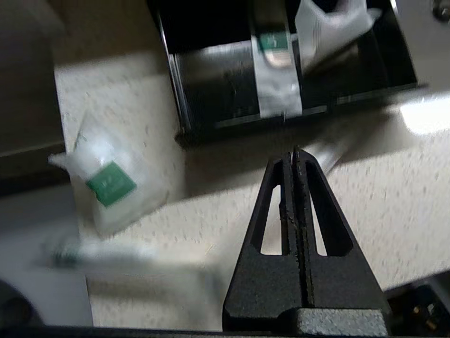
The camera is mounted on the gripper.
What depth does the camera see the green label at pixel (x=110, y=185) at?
It's about 240 mm away.

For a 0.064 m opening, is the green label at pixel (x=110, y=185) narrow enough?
yes

